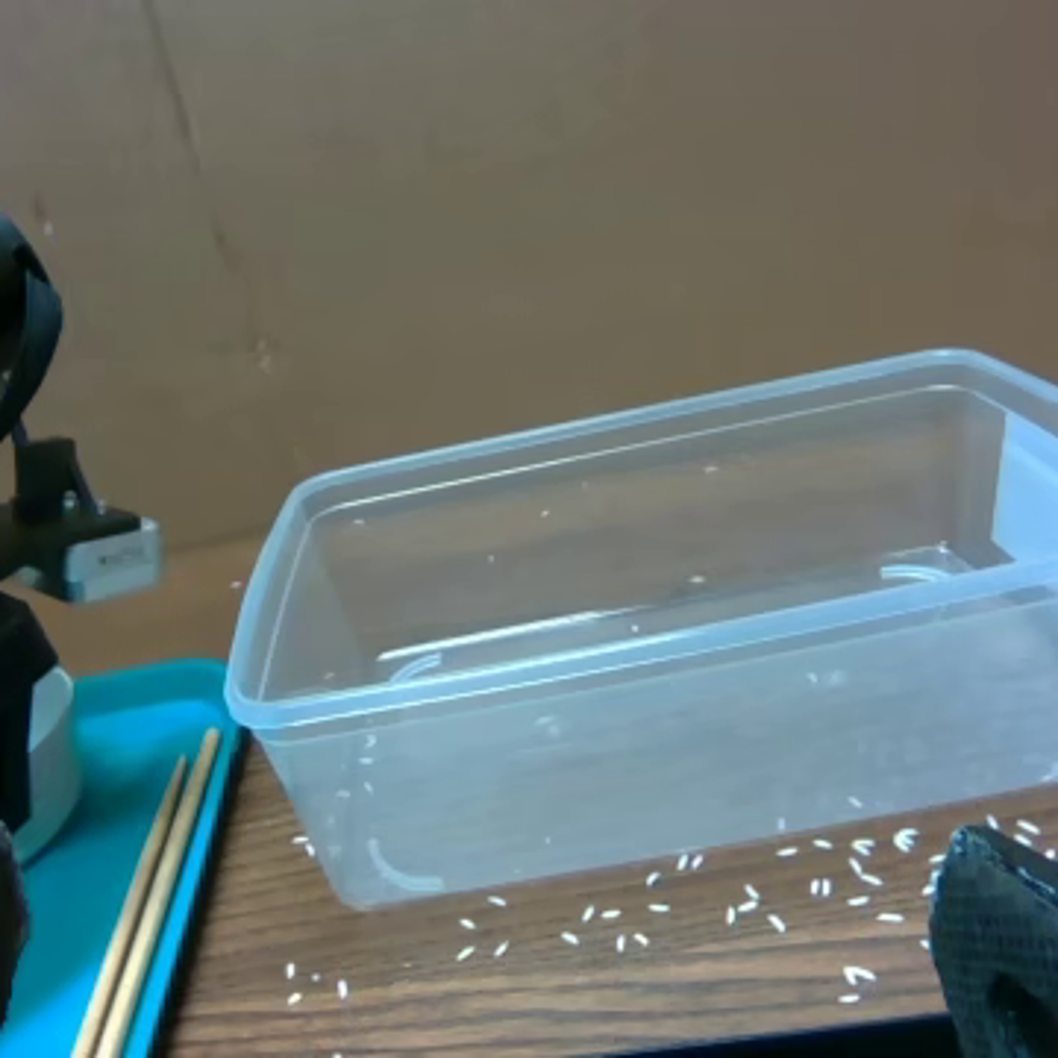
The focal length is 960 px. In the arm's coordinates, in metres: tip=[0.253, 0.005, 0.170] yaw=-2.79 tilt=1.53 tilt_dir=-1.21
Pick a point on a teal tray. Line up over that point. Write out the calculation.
Teal tray: at (151, 706)
Going straight down, the gripper lands: below the image
Gap right in the image ≈ -0.205 m
Gap up in the image ≈ 0.318 m
Image right, in the arm's axes = (cos(yaw), sin(yaw)) = (cos(-2.79), sin(-2.79)) = (-0.939, -0.344)
Image up, in the arm's axes = (-sin(yaw), cos(yaw)) = (0.344, -0.939)
Move = gap right · image right + gap up · image up = -0.205 · (-0.939, -0.344) + 0.318 · (0.344, -0.939) = (0.302, -0.228) m
Target = tip + move = (0.253, 0.005) + (0.302, -0.228) = (0.555, -0.223) m
Length of the move = √(0.302² + (-0.228)²) = 0.378 m
Lined up already (within 0.02 m)? 0.378 ≥ 0.02, so no
